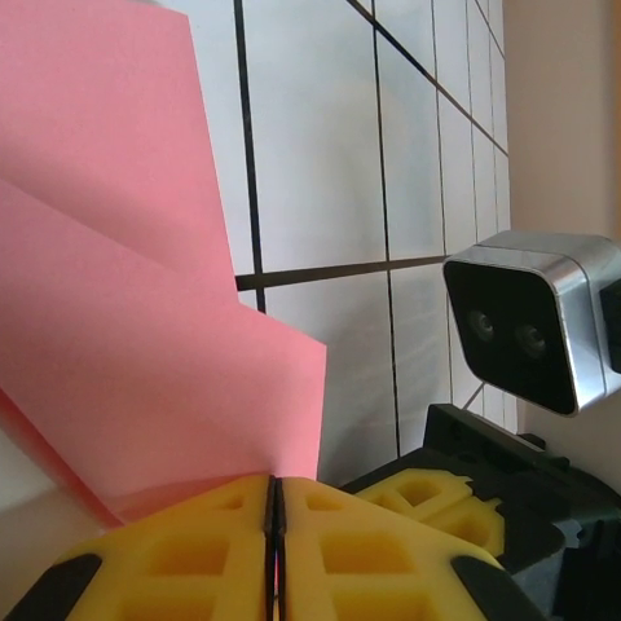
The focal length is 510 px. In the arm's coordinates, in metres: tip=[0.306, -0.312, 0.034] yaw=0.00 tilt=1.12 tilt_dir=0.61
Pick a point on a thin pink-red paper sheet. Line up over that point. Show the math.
Thin pink-red paper sheet: at (43, 245)
Spot straight below the gripper: (175, 482)
Offset right in the image ≈ -0.040 m
Offset up in the image ≈ 0.041 m
Image right, in the arm's axes = (cos(yaw), sin(yaw)) = (cos(0.00), sin(0.00)) = (1.000, 0.000)
Image up, in the arm's axes = (-sin(yaw), cos(yaw)) = (0.000, 1.000)
Move = offset right × image right + offset up × image up = -0.040 × (1.000, 0.000) + 0.041 × (0.000, 1.000) = (-0.040, 0.041) m
Goal = tip + move = (0.306, -0.312) + (-0.040, 0.041) = (0.266, -0.271) m
Length of the move = √((-0.040)² + 0.041²) = 0.057 m
Lined up to begin with (within 0.02 m)? 0.057 ≥ 0.02, so no
